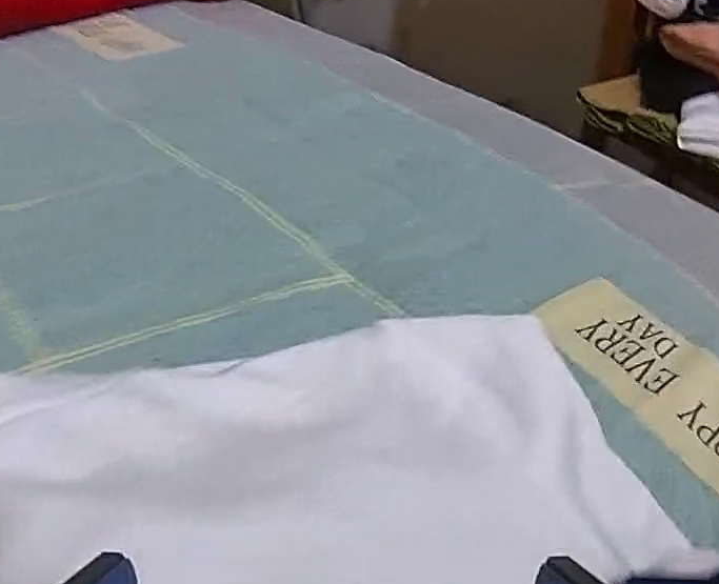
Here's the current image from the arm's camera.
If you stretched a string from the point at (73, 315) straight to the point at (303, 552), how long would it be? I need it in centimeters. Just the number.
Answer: 17.6
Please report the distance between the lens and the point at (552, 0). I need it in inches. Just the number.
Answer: 64.2
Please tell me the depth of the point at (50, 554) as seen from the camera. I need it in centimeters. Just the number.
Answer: 20.4
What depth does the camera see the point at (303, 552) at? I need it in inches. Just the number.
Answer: 9.1
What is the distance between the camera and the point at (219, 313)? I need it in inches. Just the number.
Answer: 14.2
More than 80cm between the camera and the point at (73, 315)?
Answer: no
